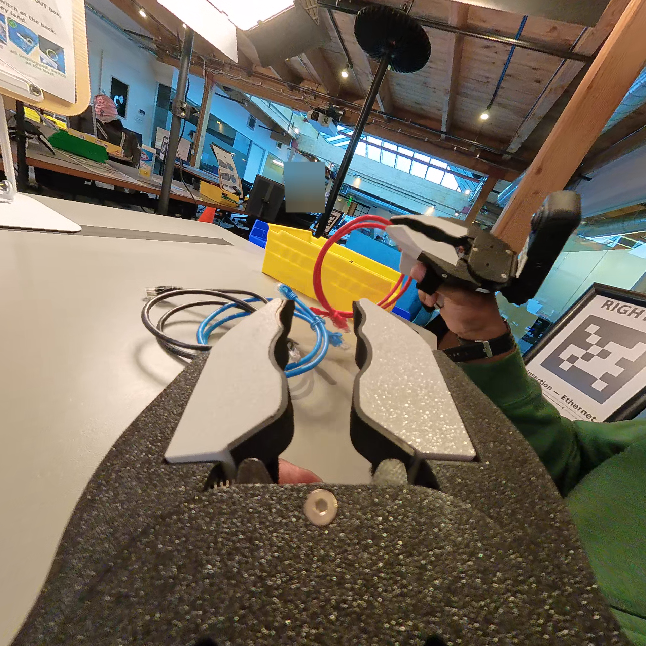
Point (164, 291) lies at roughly 34.4 centimetres from the camera.
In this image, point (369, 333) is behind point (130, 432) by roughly 3.5 centimetres.
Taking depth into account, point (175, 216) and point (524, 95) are 476.8 centimetres apart.
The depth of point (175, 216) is 219.4 centimetres.
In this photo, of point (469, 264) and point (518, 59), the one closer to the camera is point (469, 264).
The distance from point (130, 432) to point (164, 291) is 32.4 centimetres.
